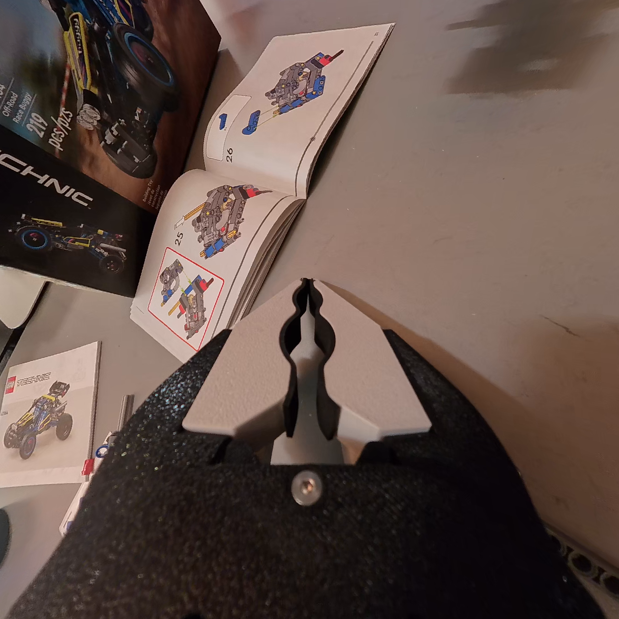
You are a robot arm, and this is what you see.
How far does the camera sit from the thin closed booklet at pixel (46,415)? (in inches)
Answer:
8.7 inches
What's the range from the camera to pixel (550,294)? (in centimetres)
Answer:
11.0 centimetres
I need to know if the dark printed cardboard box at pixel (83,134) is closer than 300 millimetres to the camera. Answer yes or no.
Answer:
yes
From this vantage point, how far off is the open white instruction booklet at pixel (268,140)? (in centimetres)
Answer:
17.7 centimetres
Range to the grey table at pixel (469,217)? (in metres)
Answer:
0.129 metres
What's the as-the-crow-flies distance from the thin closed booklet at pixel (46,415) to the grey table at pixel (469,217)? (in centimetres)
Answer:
34.4 centimetres
